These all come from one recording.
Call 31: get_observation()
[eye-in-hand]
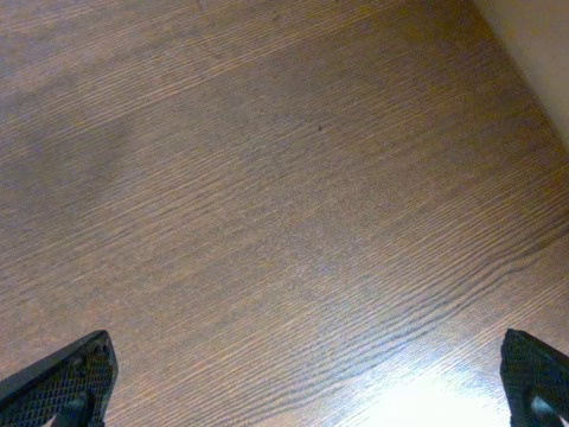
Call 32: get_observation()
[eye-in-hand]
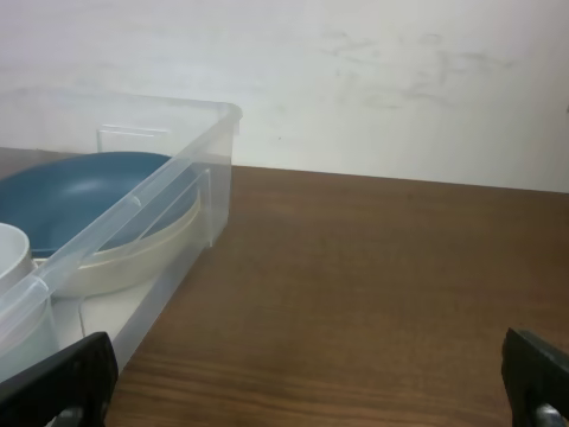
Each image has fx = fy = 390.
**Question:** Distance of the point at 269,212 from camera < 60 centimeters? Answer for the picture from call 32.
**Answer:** Yep

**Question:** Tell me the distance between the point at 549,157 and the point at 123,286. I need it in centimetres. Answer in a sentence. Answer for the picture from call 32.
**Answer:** The segment joining the point at 549,157 and the point at 123,286 has a length of 60.3 centimeters.

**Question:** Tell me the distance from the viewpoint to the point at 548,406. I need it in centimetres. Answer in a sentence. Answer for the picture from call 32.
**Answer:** The point at 548,406 sits 7.1 centimeters from the camera.

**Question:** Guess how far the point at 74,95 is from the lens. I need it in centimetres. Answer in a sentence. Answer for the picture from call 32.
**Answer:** The camera sees the point at 74,95 at a depth of 46.3 centimeters.

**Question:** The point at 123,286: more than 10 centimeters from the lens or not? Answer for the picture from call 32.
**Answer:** Yep

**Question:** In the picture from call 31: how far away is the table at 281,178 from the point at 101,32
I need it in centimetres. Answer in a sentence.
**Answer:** Going straight from the point at 101,32 to the table at 281,178 covers 19.7 centimeters.

